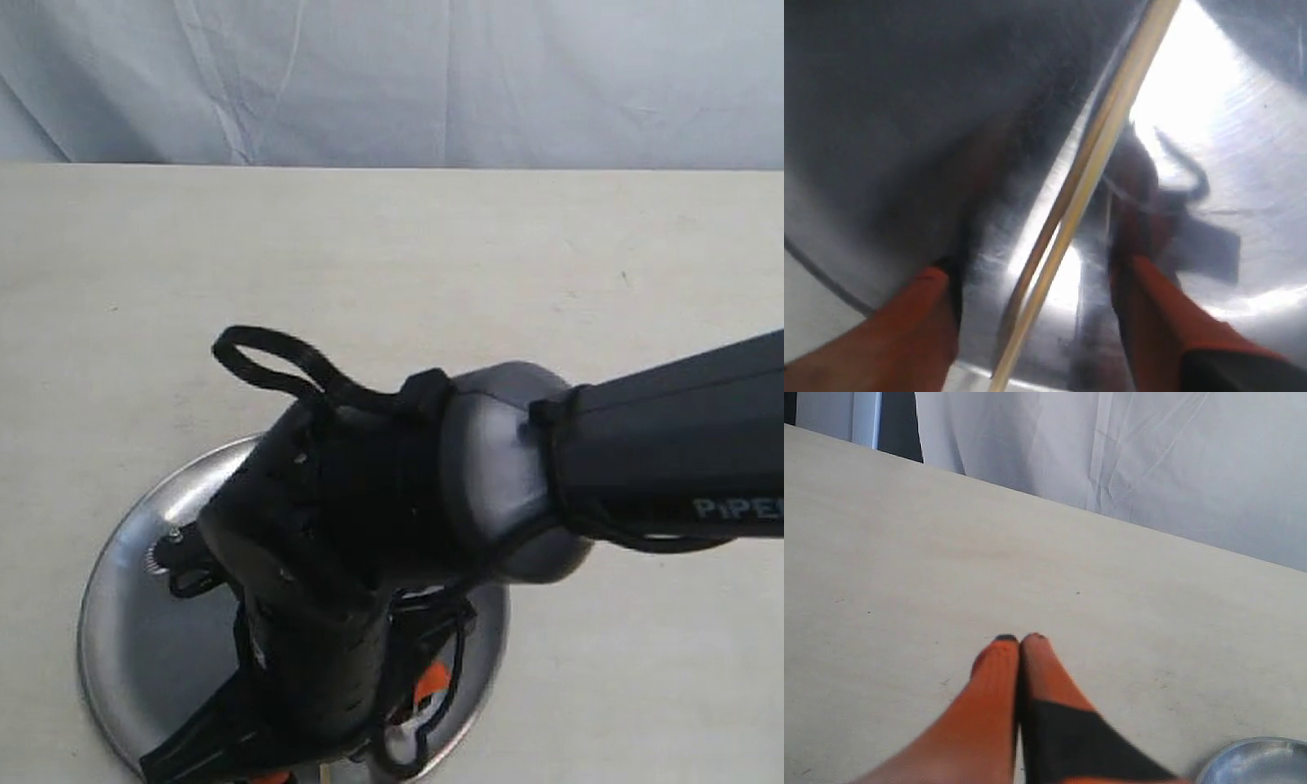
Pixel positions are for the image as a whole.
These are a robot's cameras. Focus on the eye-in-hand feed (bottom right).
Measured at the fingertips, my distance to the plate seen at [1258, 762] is 266 mm.
